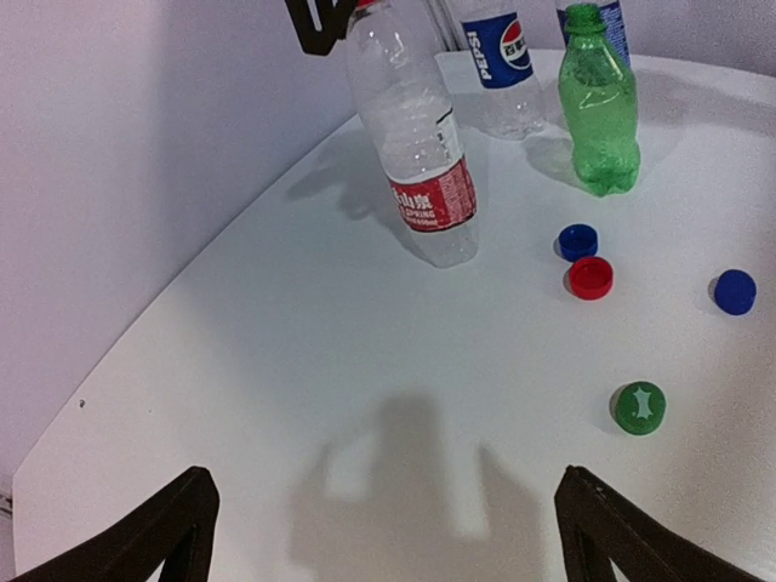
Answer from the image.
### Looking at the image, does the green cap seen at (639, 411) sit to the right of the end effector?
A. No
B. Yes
B.

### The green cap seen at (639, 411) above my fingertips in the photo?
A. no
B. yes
B.

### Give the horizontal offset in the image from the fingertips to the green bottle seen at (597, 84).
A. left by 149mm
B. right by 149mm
B.

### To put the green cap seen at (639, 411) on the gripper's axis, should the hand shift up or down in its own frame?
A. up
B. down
B.

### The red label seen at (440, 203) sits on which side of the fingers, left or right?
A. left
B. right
B.

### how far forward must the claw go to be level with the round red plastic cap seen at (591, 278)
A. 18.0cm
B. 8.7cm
A.

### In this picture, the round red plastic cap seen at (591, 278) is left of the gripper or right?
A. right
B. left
A.

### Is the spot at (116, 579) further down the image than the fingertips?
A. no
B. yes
B.

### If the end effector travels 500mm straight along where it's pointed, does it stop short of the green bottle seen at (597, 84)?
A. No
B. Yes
A.

